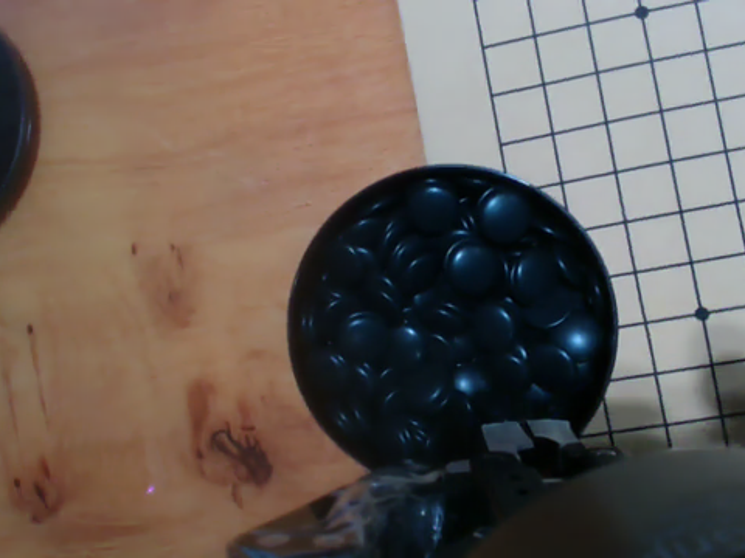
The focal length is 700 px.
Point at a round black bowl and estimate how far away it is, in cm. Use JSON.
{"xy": [452, 307], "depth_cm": 28.4}
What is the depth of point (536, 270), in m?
0.28
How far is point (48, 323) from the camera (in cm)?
34.5
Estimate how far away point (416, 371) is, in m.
0.29
